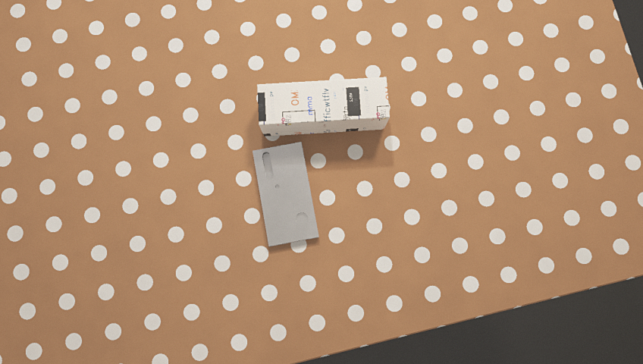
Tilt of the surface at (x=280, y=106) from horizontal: 0°
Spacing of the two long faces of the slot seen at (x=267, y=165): 10 millimeters
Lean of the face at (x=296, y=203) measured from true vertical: 90°
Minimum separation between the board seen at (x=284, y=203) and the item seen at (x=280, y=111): 13 millimeters
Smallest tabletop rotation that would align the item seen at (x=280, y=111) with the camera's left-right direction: 3°
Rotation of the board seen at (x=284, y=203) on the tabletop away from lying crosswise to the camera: 79°
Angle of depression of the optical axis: 82°
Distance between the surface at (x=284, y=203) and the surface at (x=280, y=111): 122 millimeters
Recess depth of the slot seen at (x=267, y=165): 8 millimeters
